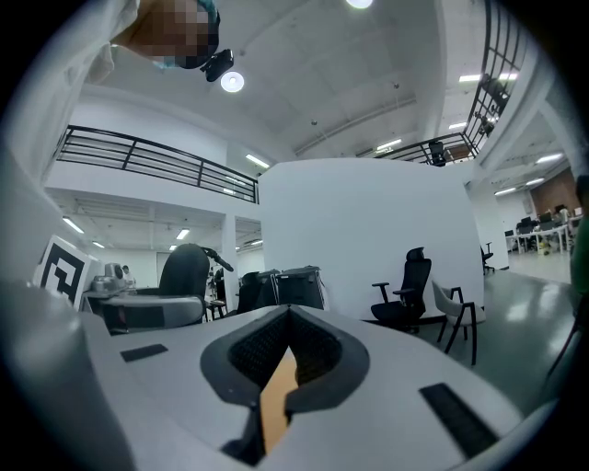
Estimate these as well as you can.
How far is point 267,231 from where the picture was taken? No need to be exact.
about 306 cm

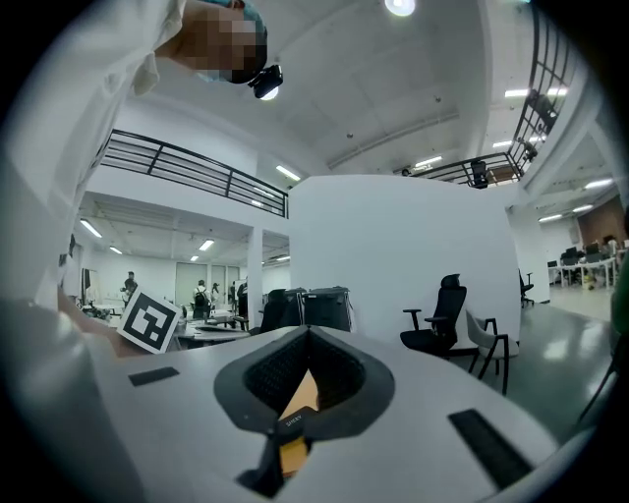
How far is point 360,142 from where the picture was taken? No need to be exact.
about 449 cm

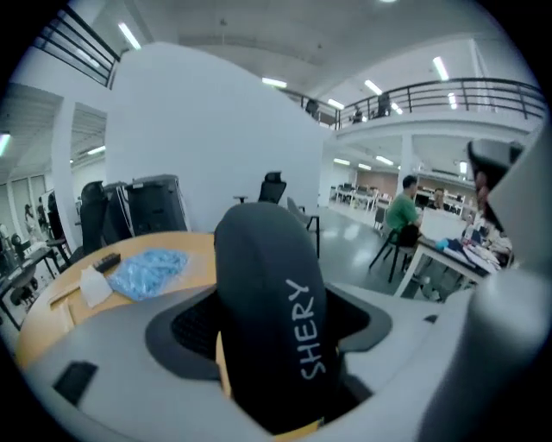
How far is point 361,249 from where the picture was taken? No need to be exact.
about 193 cm

